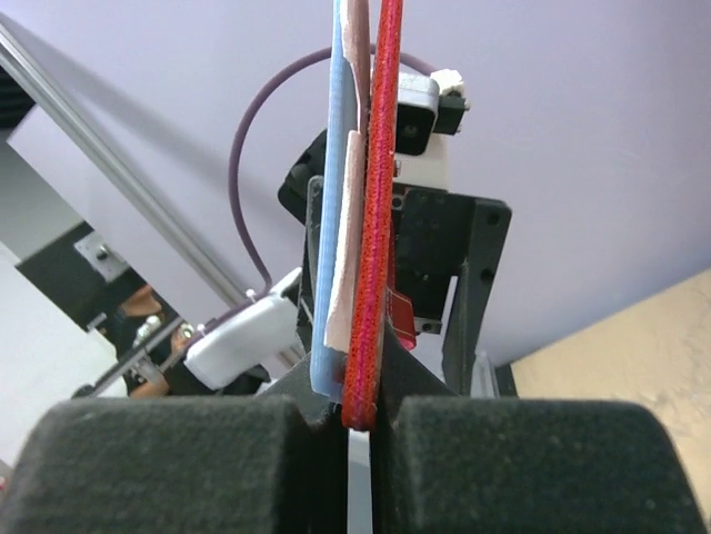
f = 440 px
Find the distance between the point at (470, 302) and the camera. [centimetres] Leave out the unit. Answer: 23.5
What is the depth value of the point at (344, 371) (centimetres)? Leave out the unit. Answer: 8.3
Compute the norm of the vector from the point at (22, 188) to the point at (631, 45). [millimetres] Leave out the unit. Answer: 3529
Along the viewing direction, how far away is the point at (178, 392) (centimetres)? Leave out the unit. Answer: 48.4
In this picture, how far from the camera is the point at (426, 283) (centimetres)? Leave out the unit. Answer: 27.9
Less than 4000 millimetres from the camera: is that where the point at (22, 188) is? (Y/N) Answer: Y.
